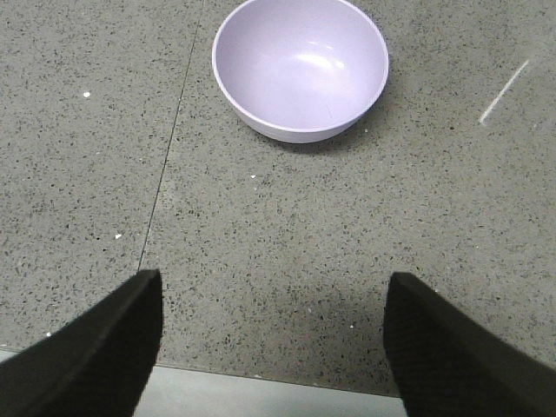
[request] How far is the spot at x=174, y=273 located from the spot at x=254, y=42? (in centimetres) Number only.
[reply] 20.0
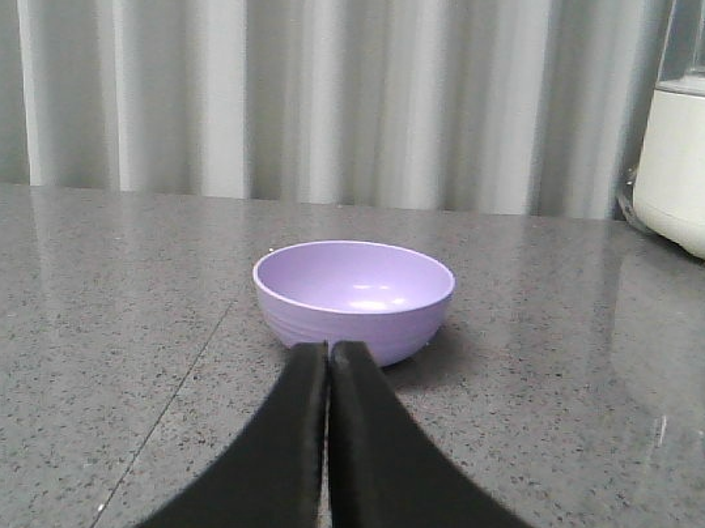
[request] How far is the spot at x=485, y=418 located from the spot at x=352, y=16? (in centimetres) Number only.
[reply] 56.0
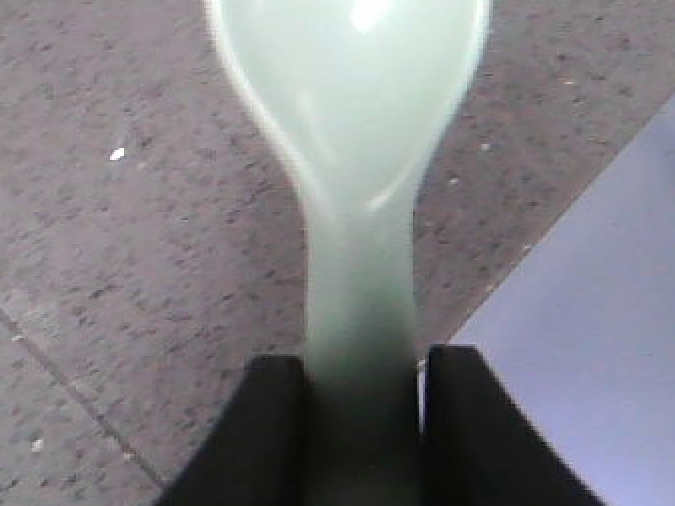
[request] How far is the spot at x=23, y=35 located from the spot at x=647, y=383? (in centimetres) Number only.
[reply] 95.6
